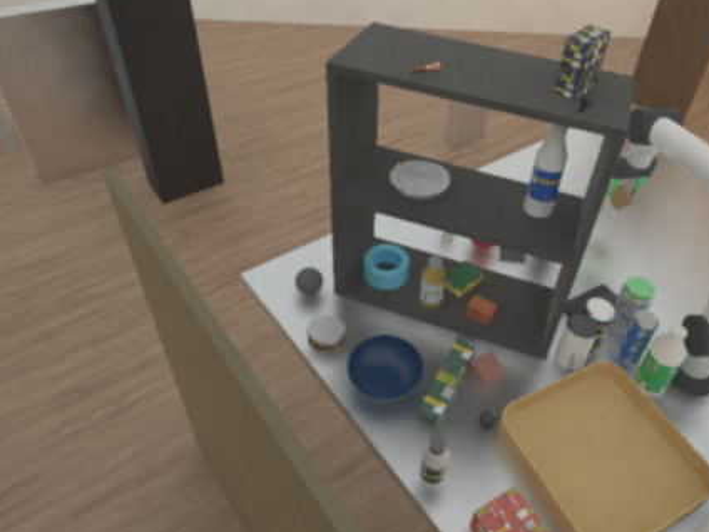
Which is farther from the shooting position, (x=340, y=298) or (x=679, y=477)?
(x=340, y=298)

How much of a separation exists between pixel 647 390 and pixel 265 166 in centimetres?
210.5

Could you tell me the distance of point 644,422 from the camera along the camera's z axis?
1.130 metres

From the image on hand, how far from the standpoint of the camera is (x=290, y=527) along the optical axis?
90.3 cm

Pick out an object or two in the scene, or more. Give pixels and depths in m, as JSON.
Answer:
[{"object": "bin", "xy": [606, 462], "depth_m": 1.073}, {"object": "block", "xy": [485, 370], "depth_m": 1.187}, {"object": "can", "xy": [326, 333], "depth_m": 1.267}]

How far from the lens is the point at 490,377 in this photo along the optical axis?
46.56 inches

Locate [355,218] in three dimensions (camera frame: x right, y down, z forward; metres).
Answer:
(0.002, -0.112, 1.324)

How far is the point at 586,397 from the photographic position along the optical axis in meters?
1.175

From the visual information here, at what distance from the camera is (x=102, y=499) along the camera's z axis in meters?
1.690

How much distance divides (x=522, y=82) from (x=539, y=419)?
0.673 m

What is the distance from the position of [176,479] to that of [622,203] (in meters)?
1.478

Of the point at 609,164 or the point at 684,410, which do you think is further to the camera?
the point at 684,410

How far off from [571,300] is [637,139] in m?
0.425

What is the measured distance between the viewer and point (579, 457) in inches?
42.62

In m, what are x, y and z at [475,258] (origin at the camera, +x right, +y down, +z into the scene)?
(0.323, -0.019, 1.481)

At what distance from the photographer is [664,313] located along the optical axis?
1337mm

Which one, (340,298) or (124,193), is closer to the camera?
(124,193)

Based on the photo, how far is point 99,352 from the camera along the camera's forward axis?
6.692 feet
